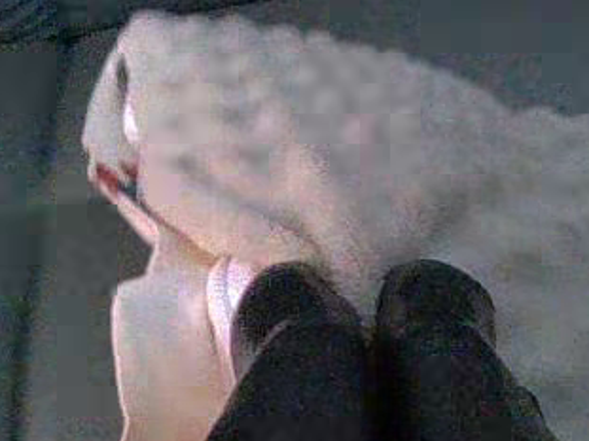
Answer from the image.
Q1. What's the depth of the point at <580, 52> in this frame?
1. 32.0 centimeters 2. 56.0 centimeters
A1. 2

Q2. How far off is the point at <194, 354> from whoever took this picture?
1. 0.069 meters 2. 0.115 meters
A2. 2

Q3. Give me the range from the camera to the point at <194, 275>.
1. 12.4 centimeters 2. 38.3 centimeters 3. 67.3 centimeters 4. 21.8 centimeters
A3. 1

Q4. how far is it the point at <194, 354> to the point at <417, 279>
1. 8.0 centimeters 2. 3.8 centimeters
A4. 2

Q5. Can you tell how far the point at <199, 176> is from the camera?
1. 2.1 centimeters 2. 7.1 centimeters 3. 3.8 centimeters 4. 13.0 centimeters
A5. 4

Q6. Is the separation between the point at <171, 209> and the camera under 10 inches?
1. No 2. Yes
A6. 2

